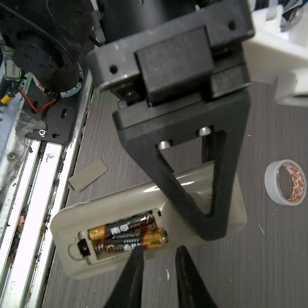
> Please tell me the depth of the tape roll at 286,187 as seen from the camera. (Unit: cm) Use a full sentence.
In this image, the depth of the tape roll at 286,187 is roughly 38.2 cm.
> Depth of pixel 63,68 from the viewer? (Unit: cm) Tell me briefly.
The z-distance from the camera to pixel 63,68 is 19.5 cm.
> How much distance separates the camera from the remote control at 112,205? (Unit: cm) Use a full sentence.
The camera is separated from the remote control at 112,205 by 11.6 cm.
> Less than 60 cm between the lens and the table at 286,266? Yes or no?
yes
> Work out how far the compartment cover at 88,175 is from the camera's viewpoint. (Unit: cm) Use a full sentence.
The distance from the camera to the compartment cover at 88,175 comes out to 28.0 cm.
